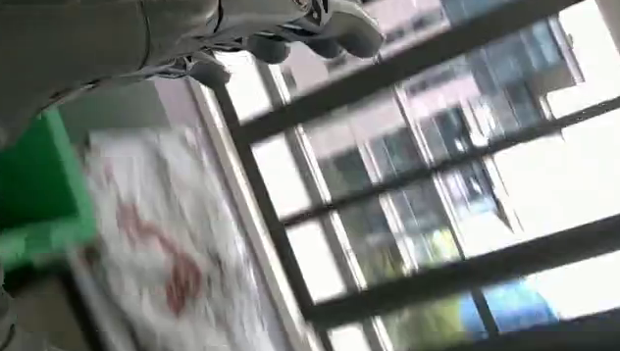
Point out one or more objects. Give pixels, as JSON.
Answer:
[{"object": "glass", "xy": [489, 140]}]

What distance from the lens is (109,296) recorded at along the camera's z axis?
14.43 inches

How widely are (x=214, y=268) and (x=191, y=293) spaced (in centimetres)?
4.7

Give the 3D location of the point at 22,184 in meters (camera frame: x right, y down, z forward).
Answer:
(-0.234, 0.008, 0.327)

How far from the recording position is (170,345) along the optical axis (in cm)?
38.7

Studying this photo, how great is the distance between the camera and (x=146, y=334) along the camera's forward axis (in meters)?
0.374

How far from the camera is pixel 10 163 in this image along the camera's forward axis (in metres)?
0.327

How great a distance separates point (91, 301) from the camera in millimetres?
363

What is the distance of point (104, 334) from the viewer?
1.186ft

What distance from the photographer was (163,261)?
0.423 m

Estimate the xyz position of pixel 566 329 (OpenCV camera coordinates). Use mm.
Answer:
(154, 93, 271)

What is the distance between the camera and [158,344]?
376 mm
